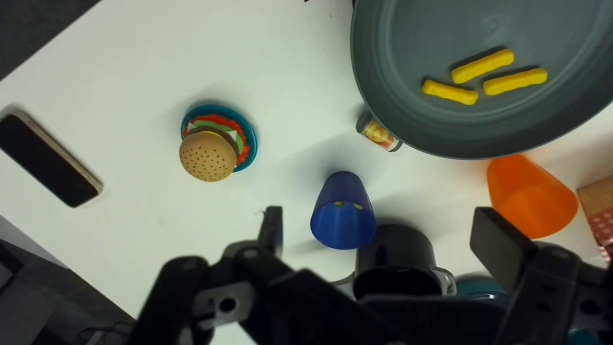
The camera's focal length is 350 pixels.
Query: Is the tapered blue cup small enough across to fit a 6 in opening? Format: JSON
Result: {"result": true}
